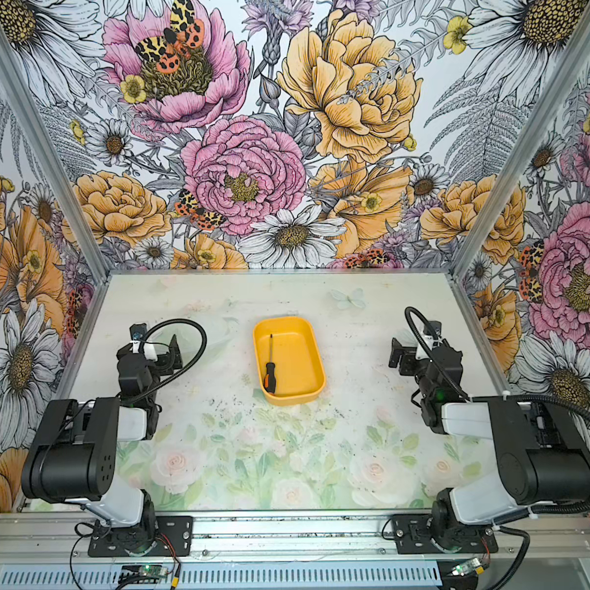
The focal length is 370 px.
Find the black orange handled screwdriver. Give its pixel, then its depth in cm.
(270, 385), 95.8 cm
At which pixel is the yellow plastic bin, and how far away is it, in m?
(291, 343), 1.056 m
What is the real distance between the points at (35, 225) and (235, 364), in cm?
61.1
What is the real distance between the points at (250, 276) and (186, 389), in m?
0.458
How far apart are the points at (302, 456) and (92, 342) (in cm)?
66.1
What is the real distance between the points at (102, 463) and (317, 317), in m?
0.771
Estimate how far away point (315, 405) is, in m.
0.941
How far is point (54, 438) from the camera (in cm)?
47.9
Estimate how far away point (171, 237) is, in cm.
117.6
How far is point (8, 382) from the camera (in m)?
0.822
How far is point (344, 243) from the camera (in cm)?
119.7
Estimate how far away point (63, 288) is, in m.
1.051
